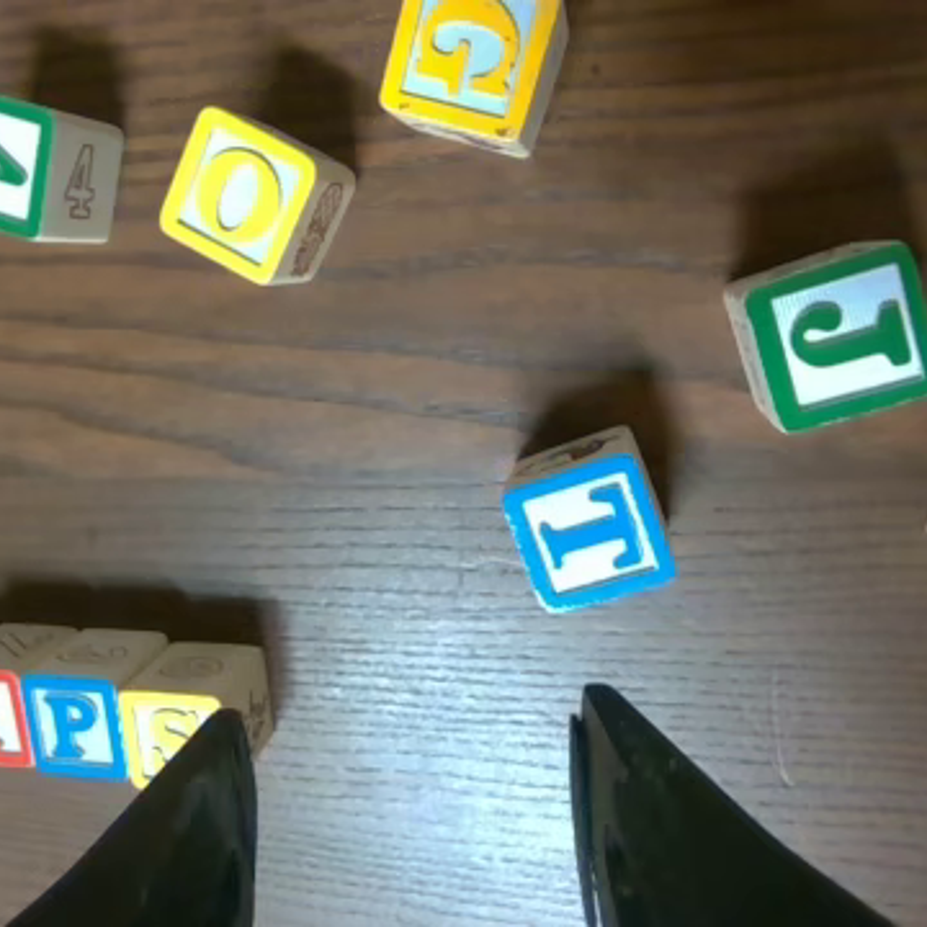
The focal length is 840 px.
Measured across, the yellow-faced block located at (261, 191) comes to 0.038 metres.
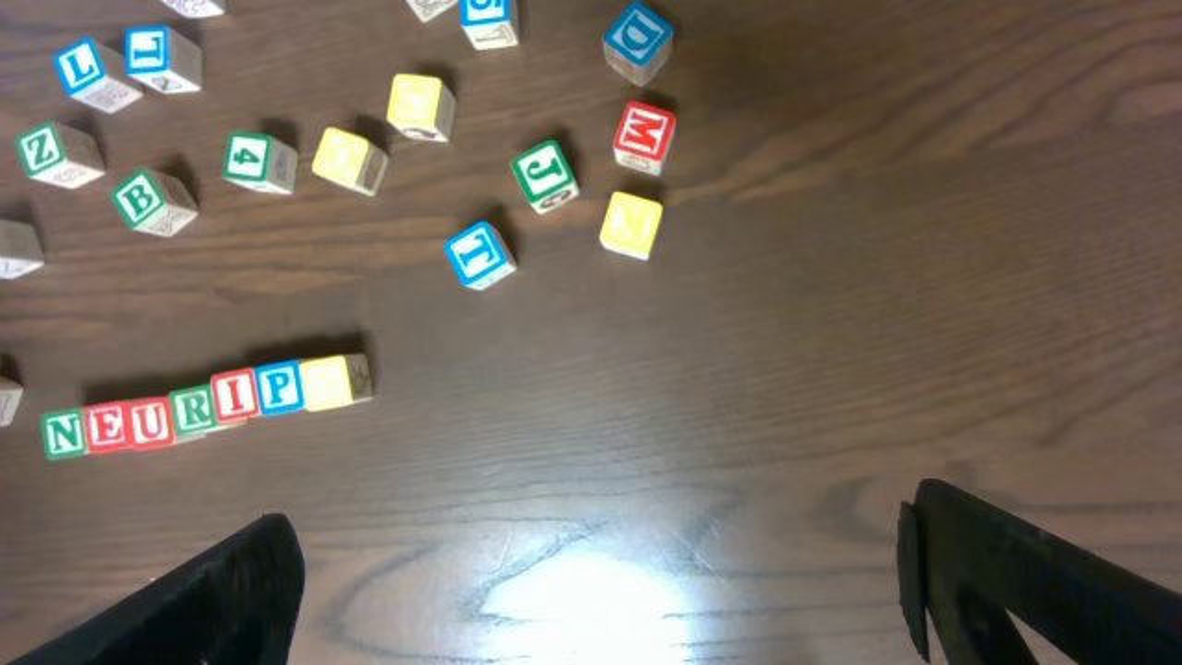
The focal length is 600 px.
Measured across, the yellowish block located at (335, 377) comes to 0.039 metres.
